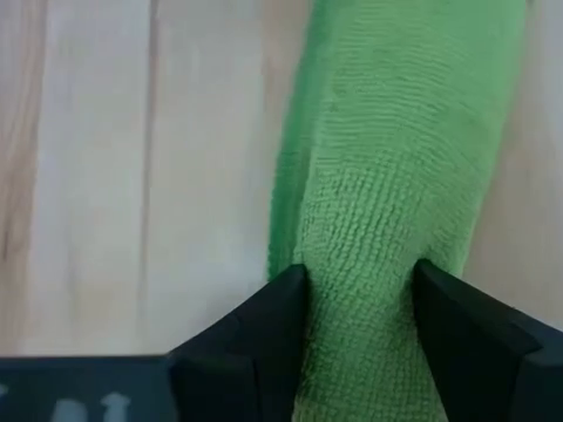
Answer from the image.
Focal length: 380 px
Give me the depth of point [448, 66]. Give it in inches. The camera is 3.9 inches from point [448, 66].
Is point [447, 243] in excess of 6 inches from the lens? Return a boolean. false
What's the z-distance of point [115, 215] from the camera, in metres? Somewhere near 0.128 metres.
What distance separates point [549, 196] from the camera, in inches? The camera is 3.9 inches from point [549, 196].
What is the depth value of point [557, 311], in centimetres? Depth: 9.7 centimetres.
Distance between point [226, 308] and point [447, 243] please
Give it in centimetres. ~6.8 centimetres
